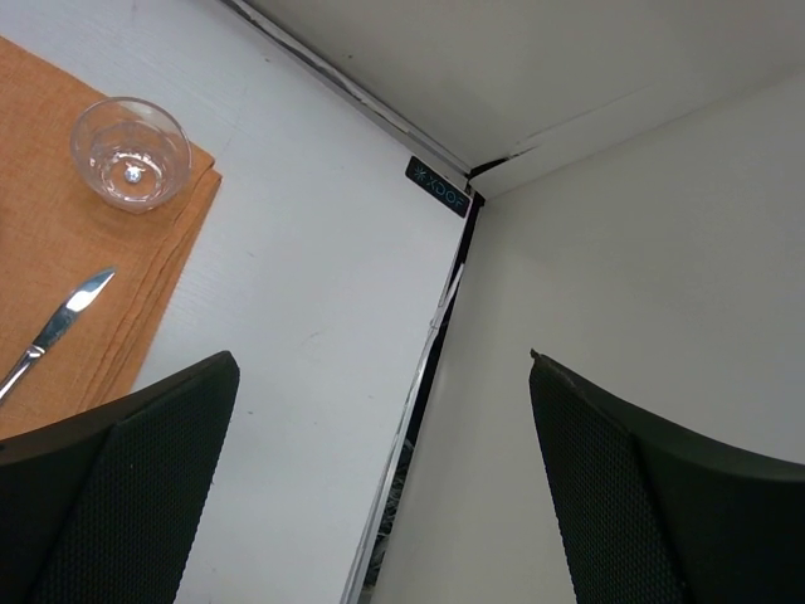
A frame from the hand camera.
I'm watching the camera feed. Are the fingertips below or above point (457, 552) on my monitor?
above
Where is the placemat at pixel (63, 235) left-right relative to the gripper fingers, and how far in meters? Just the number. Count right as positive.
-0.290
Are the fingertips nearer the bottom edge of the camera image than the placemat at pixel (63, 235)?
yes
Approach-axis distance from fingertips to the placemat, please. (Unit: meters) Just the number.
0.233
